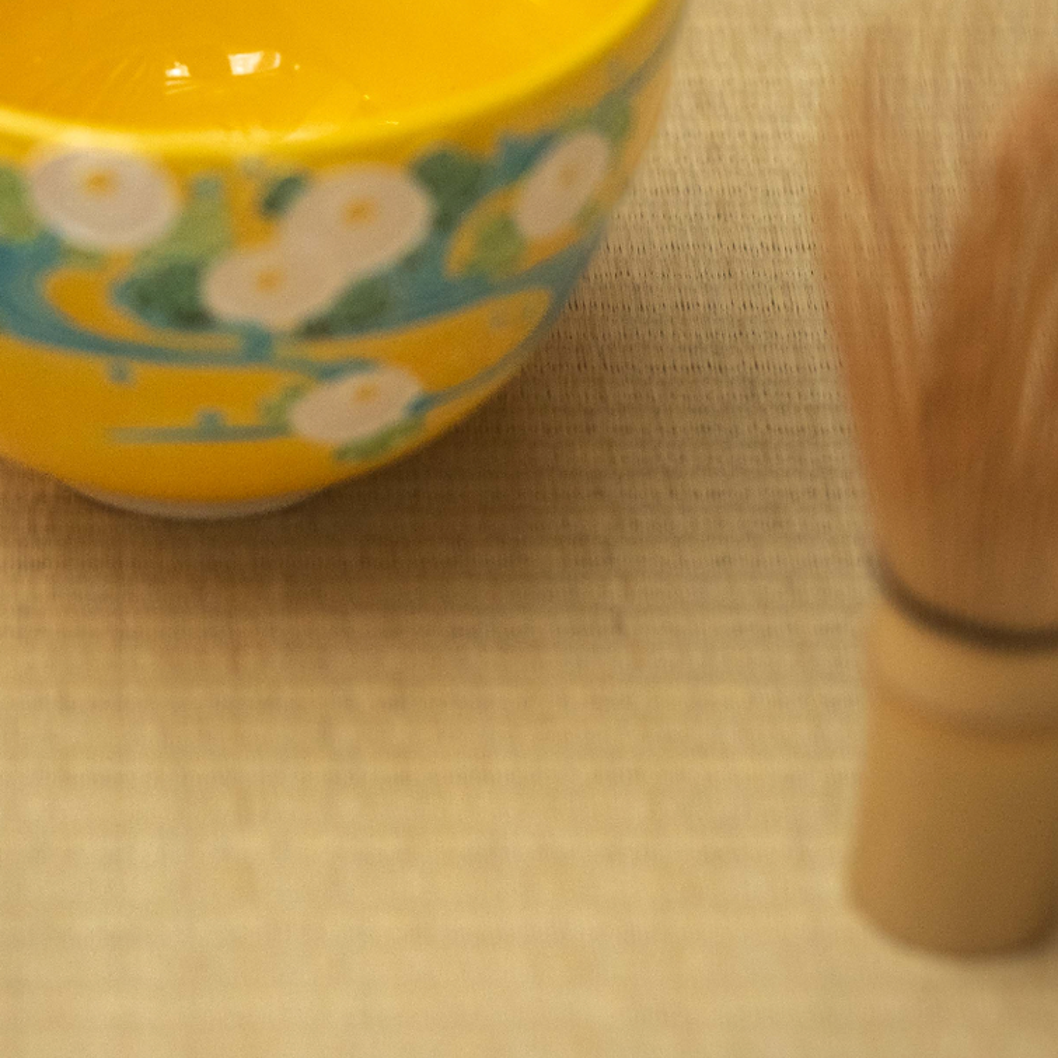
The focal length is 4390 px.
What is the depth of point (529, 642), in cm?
55.3
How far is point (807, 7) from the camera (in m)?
0.69
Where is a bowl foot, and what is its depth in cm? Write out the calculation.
Location: (188, 505)
Endpoints: (63, 486), (314, 495)
Apparent span = √((314 - 63)² + (495 - 486)²) = 251 px
Physical span ≈ 3.2 cm
Depth = focal length × physical span / apparent span = 4390 × 3.2 / 251 = 56.0 cm
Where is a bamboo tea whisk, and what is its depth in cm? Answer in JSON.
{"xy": [1029, 391], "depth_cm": 47.9}
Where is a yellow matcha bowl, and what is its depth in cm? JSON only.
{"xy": [205, 60], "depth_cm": 62.8}
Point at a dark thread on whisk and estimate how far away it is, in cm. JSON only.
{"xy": [1004, 631], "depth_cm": 48.2}
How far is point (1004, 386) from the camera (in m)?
0.48
